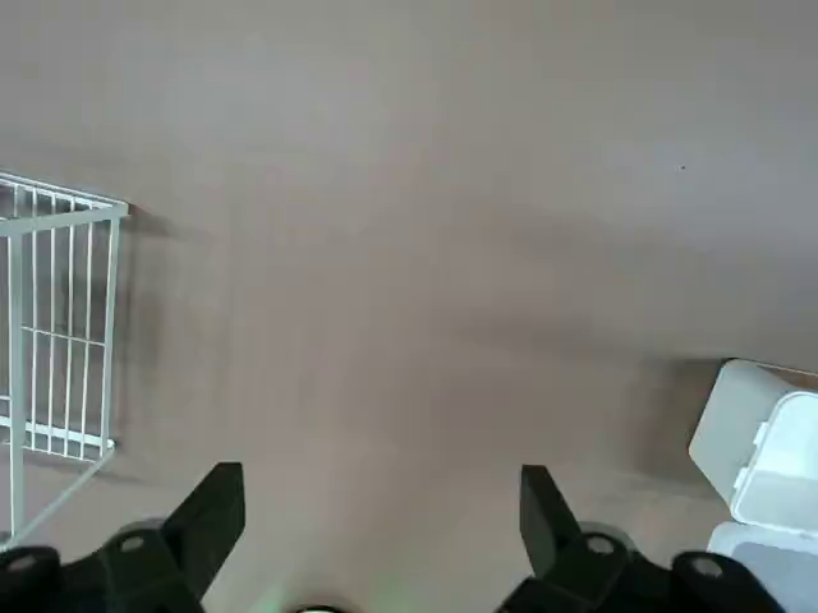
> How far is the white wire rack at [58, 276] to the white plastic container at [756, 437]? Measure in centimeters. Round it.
74 cm.
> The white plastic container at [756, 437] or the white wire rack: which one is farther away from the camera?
The white wire rack.
